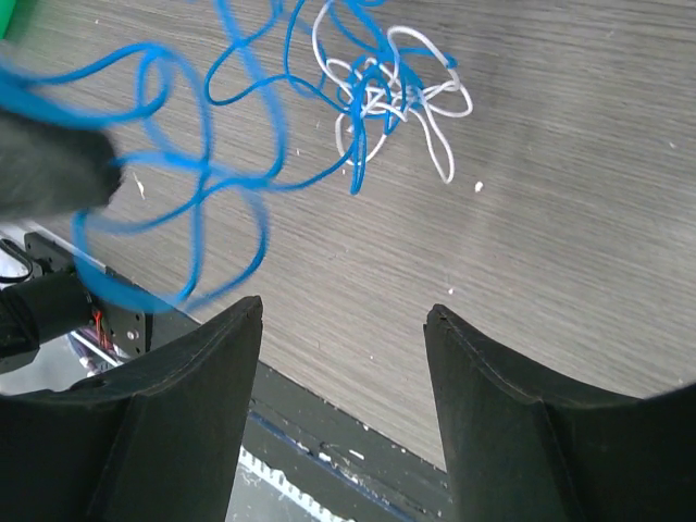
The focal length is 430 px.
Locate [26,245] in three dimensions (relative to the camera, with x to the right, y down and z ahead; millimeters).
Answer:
(-359, -17, 468)

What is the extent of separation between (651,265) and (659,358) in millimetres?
47

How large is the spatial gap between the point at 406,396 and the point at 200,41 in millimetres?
273

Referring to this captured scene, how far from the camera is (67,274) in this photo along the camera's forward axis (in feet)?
1.387

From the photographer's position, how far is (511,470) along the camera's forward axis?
0.072m

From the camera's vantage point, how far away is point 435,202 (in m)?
0.235

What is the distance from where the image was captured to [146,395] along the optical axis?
6.9 cm

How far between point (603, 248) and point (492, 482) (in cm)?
15.9

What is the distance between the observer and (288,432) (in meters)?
0.356

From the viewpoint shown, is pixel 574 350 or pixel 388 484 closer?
pixel 574 350

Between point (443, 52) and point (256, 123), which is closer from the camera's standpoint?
point (443, 52)

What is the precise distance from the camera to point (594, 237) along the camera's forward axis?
201 millimetres

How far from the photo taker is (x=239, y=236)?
1.036ft

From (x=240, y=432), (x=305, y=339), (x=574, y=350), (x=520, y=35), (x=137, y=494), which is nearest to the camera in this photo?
(x=137, y=494)

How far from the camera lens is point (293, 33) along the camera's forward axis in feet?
0.806

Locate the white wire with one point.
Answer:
(408,92)

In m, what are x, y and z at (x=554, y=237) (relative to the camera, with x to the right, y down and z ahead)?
(0.101, -0.011, 0.210)

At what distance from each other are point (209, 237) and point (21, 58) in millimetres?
255
